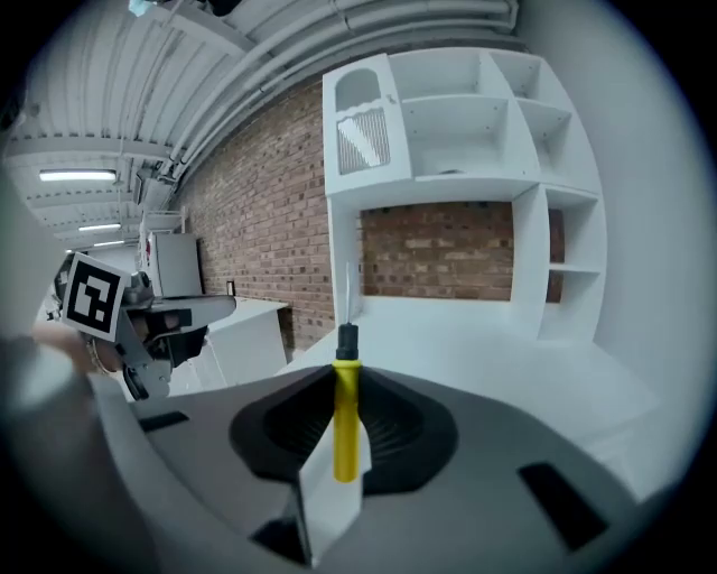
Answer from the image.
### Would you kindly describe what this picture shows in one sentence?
A wide-angle view from a gripper shows a yellow and black screwdriver held in front of a white desk with a shelving hutch, in a room with a brick wall and exposed ceiling pipes.

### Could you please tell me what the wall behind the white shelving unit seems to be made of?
Reddish-brown brick

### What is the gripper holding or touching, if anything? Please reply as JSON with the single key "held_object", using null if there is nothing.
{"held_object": "screwdriver with a yellow and black handle"}

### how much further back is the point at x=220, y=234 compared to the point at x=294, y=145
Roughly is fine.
502 millimetres

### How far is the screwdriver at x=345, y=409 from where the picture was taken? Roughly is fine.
99 millimetres

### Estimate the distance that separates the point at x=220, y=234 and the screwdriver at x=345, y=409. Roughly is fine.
1983 millimetres

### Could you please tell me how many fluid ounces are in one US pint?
16 US fluid ounces

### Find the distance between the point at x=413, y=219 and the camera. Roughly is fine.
752 millimetres

